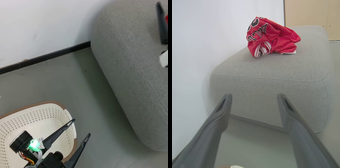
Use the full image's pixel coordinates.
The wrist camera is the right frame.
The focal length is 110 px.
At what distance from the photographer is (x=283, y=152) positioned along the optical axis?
1.530 feet

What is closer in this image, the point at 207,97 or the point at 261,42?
the point at 261,42

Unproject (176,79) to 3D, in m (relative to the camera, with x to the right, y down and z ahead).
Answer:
(-0.340, -0.017, 0.486)

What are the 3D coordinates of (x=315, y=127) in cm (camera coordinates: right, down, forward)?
(21.5, 15.7, 39.2)

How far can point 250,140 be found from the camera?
21.53 inches

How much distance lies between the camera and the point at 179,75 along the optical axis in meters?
0.494

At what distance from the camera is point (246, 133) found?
58.5 centimetres

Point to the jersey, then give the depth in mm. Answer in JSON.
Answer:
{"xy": [270, 37], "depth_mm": 466}

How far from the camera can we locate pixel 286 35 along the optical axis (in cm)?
45.4

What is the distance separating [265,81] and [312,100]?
0.537ft

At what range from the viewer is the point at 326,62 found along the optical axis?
0.416 meters

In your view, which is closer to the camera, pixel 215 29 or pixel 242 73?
pixel 242 73

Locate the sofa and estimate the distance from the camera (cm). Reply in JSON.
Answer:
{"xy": [276, 77], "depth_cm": 39.4}

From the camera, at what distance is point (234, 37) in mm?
773

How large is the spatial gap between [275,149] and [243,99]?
10.25 inches

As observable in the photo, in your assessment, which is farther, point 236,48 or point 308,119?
point 236,48

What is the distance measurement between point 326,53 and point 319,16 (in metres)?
1.556

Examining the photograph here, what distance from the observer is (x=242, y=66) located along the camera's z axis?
48.7 cm

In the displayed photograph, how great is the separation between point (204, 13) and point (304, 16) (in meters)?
1.646
